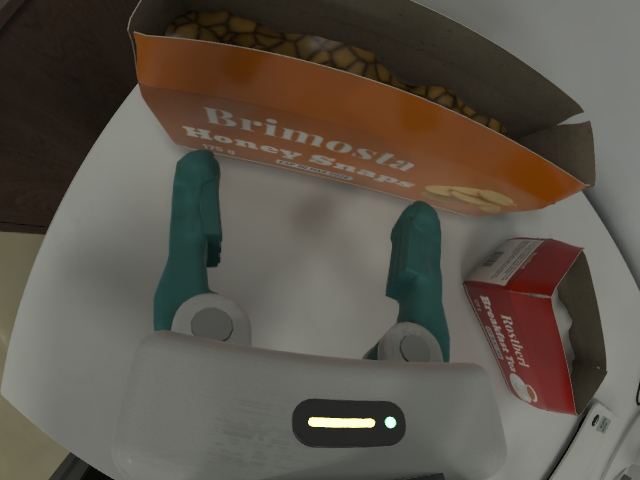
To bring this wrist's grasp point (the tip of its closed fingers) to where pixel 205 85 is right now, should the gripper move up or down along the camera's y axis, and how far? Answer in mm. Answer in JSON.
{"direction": "up", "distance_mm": 36}

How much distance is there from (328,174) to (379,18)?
0.310 ft

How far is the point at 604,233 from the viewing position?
10.75 inches

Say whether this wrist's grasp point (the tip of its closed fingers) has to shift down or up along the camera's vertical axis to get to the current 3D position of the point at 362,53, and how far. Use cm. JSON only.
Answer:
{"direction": "up", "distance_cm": 7.2}

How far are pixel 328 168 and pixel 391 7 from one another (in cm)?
9.1

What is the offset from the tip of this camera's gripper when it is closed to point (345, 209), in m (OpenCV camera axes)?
(0.019, -0.002, 0.077)

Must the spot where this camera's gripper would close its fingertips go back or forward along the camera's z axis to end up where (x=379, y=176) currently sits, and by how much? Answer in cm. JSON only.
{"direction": "forward", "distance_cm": 4.2}

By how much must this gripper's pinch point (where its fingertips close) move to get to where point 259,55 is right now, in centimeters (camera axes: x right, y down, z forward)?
(-1.5, -3.7, -4.3)

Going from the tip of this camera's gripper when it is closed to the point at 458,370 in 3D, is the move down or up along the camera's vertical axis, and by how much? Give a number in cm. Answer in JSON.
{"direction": "down", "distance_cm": 4.4}

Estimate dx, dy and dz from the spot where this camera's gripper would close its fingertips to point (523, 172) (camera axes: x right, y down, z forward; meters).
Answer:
(0.093, -0.012, -0.007)

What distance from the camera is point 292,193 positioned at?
0.192 m

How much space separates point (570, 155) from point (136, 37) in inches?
8.08

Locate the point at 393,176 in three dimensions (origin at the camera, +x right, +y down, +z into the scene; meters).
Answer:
(0.039, -0.033, 0.158)

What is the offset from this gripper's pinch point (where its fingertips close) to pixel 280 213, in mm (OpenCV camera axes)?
(-21, 1, 68)

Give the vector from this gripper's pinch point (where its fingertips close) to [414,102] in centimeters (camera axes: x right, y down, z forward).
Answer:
(3.3, -2.7, -3.1)

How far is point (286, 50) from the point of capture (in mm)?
126

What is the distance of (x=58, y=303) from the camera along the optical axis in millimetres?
155

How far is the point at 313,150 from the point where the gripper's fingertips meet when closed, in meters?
0.032

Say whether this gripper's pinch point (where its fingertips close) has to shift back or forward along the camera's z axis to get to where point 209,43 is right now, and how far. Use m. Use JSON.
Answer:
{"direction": "back", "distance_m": 0.047}

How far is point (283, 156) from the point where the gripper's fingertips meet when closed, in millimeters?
49
